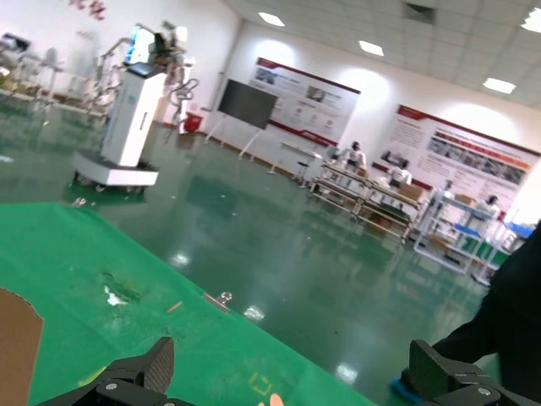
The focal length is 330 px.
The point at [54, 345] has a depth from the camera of 491 millimeters.
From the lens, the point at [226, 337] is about 683 millimeters away.
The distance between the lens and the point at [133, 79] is 3027 millimeters.
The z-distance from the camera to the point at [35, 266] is 631 millimeters.
